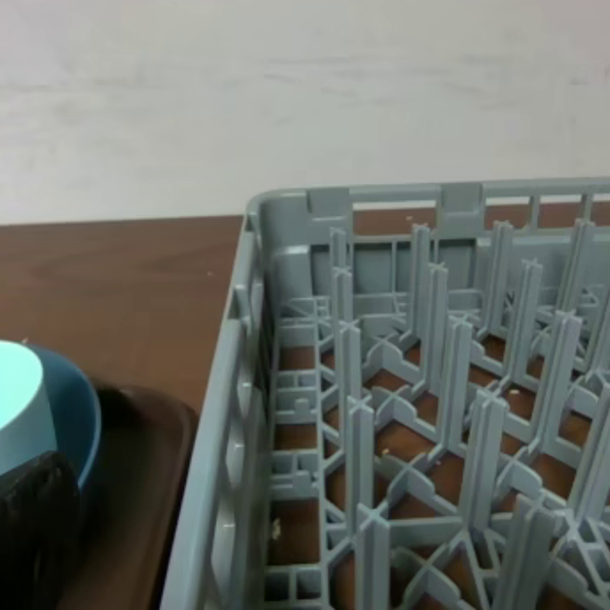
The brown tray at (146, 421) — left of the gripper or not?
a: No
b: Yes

b: Yes

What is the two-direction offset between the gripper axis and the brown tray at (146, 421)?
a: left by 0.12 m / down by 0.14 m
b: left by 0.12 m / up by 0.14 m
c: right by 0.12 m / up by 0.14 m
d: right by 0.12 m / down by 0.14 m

a: left by 0.12 m / down by 0.14 m

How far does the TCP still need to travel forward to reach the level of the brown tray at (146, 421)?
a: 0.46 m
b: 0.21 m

b: 0.21 m

